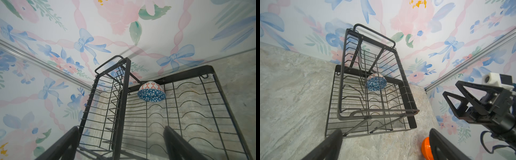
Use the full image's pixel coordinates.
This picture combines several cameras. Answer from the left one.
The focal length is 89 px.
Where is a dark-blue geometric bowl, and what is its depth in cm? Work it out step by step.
Pixel: (151, 91)
Opposite edges: (138, 91), (164, 91)
Apparent span = 164 - 138 = 26 px
Real span ≈ 10.1 cm
Depth = focal length * real span / apparent span = 89 * 10.1 / 26 = 34.6 cm
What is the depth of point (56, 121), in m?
0.611
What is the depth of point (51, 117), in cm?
59.9
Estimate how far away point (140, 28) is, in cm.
31.4
